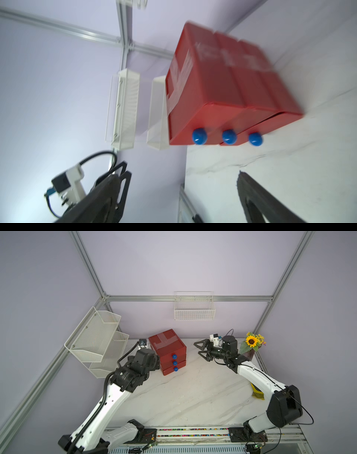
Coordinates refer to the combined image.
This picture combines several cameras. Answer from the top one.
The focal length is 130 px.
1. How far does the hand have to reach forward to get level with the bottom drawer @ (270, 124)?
16.1 cm
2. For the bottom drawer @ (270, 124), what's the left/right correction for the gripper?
19.7 cm right
